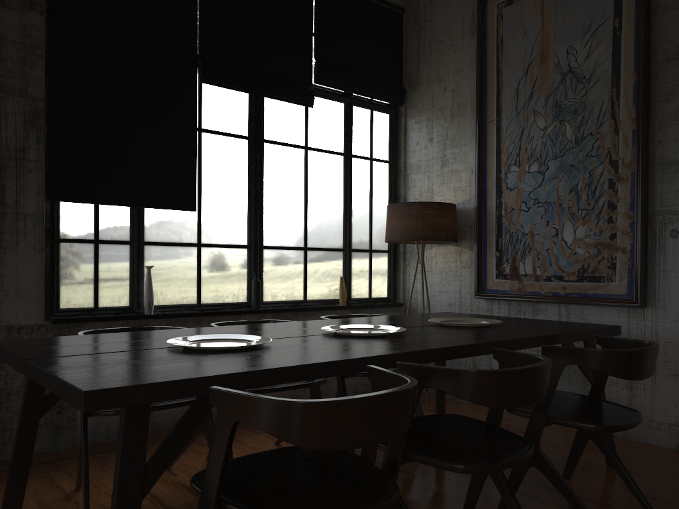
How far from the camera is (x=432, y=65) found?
21.4 ft

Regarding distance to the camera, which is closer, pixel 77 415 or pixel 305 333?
pixel 305 333

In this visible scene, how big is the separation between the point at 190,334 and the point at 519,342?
1926mm

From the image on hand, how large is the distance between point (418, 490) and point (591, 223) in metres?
2.80

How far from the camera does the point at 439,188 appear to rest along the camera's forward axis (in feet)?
21.2

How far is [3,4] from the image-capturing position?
4.19 metres

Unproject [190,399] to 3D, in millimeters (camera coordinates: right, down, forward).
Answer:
(-884, 752, 3492)

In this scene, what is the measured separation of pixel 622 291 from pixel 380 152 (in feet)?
10.0

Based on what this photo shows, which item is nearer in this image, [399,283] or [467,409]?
[467,409]

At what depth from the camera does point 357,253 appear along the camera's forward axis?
21.4 feet

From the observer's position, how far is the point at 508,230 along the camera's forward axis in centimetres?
570

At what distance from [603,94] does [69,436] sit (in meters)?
5.14

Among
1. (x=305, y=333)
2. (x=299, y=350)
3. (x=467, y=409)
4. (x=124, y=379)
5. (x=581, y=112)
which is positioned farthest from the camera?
(x=467, y=409)

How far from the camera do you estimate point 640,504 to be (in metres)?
3.48

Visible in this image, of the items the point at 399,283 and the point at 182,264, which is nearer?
the point at 182,264

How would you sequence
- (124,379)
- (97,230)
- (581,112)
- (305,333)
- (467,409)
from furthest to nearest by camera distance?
(467,409) → (581,112) → (97,230) → (305,333) → (124,379)

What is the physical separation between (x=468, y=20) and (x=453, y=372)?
489 cm

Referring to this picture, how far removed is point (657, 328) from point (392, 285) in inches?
113

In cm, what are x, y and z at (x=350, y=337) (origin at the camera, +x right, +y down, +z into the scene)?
(6, 37, 340)

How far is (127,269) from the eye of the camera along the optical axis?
488cm

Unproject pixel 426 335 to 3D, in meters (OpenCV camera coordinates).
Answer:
(0.52, 0.37, 3.50)

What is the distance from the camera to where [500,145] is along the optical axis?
5.77 m

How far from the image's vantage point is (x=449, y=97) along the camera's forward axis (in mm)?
6334
